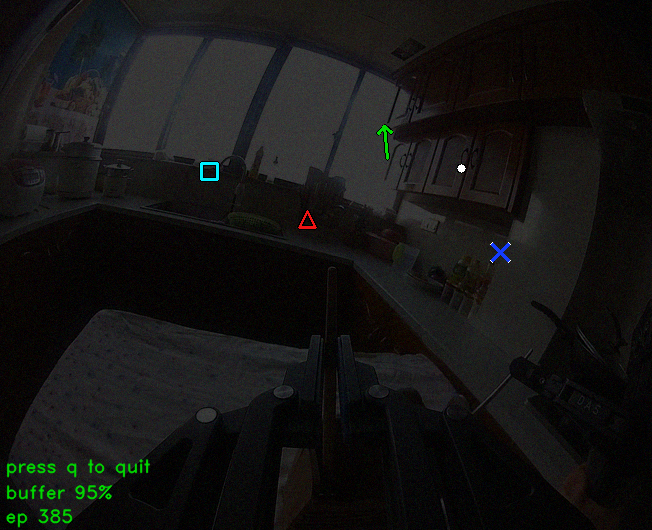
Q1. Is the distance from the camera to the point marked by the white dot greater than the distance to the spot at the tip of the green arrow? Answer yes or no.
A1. no

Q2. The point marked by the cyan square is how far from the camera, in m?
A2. approximately 1.49 m

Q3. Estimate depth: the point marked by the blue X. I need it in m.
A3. approximately 1.08 m

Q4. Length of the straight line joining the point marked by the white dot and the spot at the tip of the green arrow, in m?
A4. approximately 0.91 m

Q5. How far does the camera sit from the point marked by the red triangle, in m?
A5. approximately 1.65 m

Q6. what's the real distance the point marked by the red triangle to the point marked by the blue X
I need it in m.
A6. approximately 1.21 m

